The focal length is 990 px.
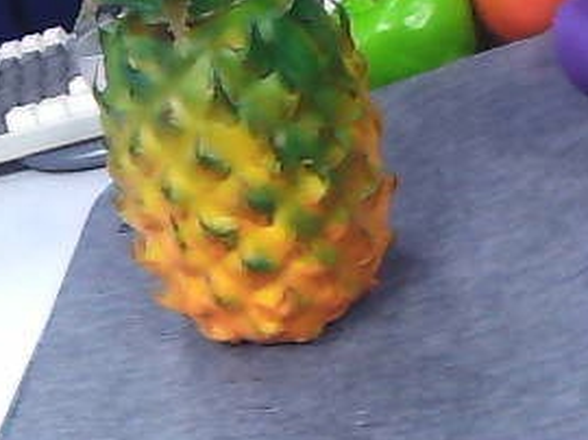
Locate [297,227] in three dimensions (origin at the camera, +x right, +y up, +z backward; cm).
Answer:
(0.1, -0.3, -33.3)

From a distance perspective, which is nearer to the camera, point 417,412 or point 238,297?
point 417,412

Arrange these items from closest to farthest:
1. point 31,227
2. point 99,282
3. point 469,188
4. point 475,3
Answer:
point 469,188 < point 99,282 < point 475,3 < point 31,227

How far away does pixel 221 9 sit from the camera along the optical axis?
31.9 centimetres

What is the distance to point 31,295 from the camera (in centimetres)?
51.7

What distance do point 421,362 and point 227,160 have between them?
0.095 metres

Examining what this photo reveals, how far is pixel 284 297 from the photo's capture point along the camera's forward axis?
347 millimetres

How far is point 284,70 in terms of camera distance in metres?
0.319

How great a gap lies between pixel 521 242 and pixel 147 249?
13.9cm

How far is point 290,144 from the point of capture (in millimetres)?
323

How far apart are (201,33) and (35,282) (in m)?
0.257

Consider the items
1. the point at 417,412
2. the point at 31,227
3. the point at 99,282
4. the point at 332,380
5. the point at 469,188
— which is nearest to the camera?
the point at 417,412

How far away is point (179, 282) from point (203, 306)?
1.2 centimetres

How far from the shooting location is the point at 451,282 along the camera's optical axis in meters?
0.372

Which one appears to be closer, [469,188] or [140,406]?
[140,406]

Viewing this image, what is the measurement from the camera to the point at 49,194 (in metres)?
0.637

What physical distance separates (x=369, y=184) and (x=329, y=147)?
0.025 meters

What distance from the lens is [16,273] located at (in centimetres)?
54.6

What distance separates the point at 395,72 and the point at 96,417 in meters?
0.258

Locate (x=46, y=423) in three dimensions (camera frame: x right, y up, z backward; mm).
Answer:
(-95, -78, -373)

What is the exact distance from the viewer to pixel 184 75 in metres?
0.317

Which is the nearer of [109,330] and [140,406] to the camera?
[140,406]

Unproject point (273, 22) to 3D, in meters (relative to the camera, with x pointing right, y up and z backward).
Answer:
(-0.007, 0.062, -0.318)
